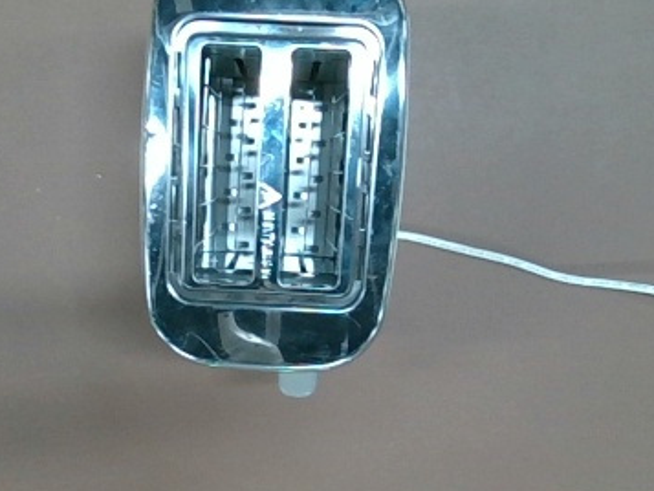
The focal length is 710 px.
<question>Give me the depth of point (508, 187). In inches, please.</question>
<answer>Roughly 24.0 inches.</answer>
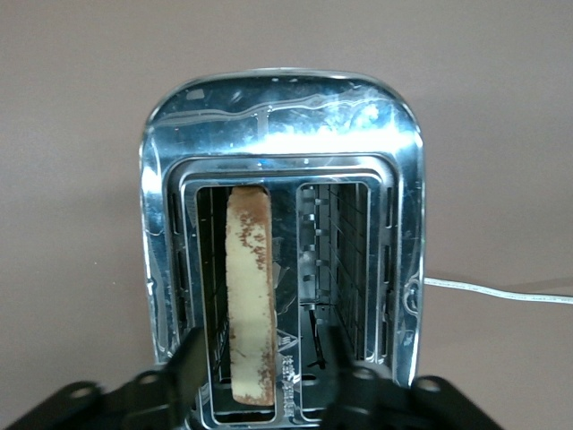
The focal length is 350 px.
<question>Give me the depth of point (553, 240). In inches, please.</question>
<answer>Roughly 14.6 inches.</answer>
